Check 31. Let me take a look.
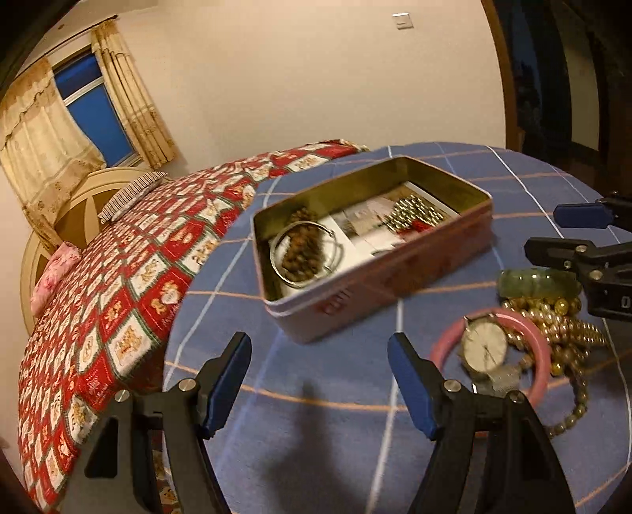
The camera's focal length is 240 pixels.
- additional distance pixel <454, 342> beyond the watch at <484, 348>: 2.7 cm
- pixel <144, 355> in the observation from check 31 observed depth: 24.8 cm
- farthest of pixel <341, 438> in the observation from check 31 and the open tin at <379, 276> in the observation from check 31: the open tin at <379, 276> in the observation from check 31
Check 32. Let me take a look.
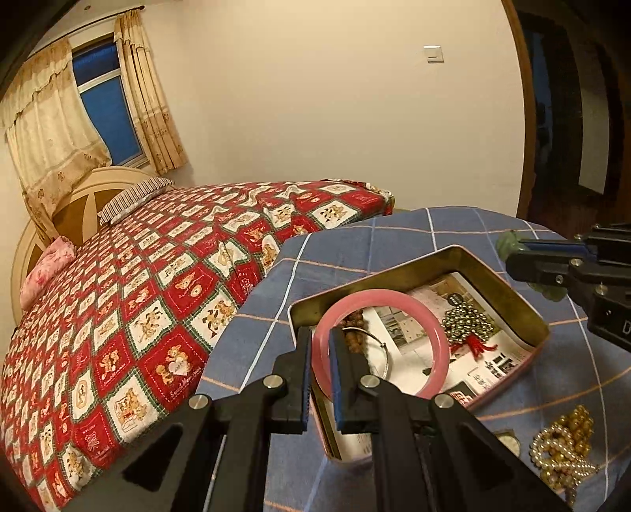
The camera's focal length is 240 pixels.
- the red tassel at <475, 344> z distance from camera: 18.3 cm
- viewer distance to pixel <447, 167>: 107.7 cm
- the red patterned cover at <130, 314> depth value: 31.6 cm
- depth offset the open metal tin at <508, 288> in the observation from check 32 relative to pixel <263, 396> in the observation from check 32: 10.1 cm
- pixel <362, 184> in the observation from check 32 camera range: 59.2 cm
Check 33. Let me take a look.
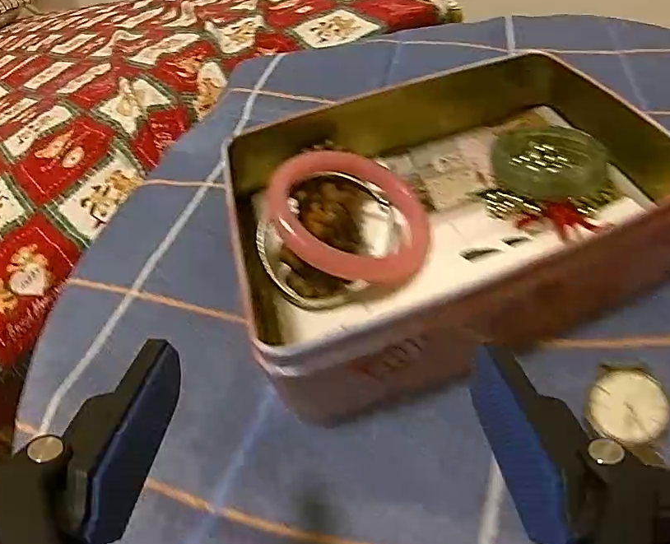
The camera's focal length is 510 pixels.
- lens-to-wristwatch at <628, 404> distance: 14.9 cm
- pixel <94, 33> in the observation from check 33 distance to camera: 75.0 cm
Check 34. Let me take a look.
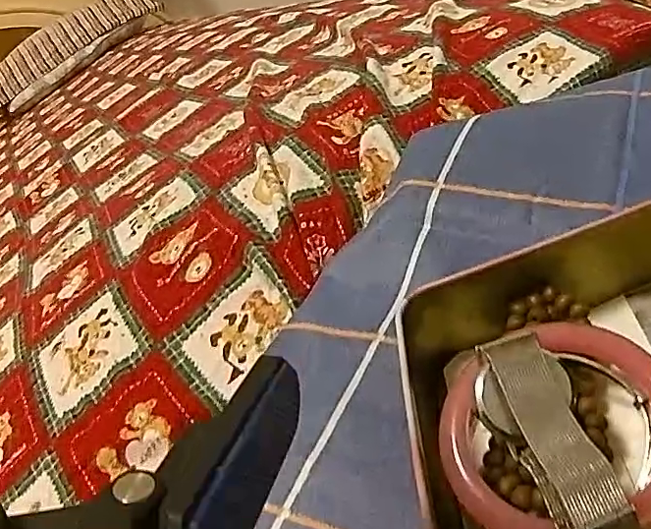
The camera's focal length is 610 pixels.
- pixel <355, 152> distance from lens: 40.5 cm
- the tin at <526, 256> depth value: 20.9 cm
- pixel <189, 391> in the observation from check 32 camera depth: 23.5 cm
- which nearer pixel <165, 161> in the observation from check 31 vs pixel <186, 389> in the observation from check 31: pixel <186, 389> in the observation from check 31
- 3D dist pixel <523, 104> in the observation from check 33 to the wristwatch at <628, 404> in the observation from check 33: 20.7 cm
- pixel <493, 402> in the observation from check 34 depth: 17.3 cm
